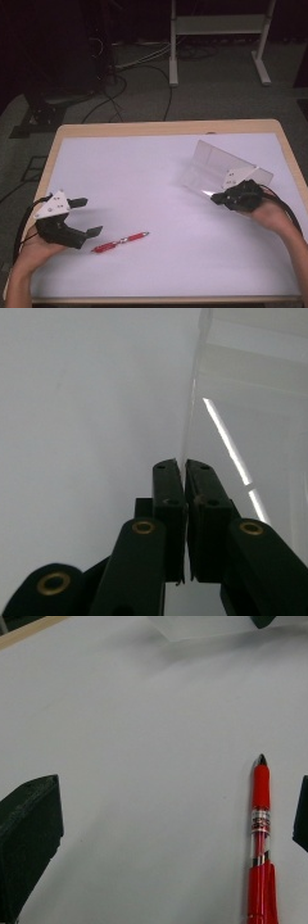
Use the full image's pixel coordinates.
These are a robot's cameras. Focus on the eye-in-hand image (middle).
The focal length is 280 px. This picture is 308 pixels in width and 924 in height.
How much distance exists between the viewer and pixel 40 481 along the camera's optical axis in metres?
0.140

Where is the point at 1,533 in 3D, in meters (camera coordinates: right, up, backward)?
(-0.070, -0.033, -0.127)

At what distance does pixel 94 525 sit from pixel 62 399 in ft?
0.249

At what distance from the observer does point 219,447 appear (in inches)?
6.43

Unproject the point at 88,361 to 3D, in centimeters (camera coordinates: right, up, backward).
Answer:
(-4.1, 6.4, -17.5)

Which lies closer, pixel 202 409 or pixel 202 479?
pixel 202 479

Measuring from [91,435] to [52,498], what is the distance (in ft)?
0.132

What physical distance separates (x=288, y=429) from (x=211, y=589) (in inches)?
4.43

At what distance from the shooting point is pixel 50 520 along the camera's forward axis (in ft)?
0.435

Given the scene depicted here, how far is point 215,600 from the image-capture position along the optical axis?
0.116 m

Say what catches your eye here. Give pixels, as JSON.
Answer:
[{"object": "clear box", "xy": [297, 437]}]

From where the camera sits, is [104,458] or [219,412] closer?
[104,458]

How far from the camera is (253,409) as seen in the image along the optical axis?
0.584 feet

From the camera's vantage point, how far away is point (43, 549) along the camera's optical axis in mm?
127

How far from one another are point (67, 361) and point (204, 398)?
3.51 inches

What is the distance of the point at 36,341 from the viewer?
176 millimetres

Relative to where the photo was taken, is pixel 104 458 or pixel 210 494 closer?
pixel 210 494

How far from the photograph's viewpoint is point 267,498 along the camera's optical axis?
152mm
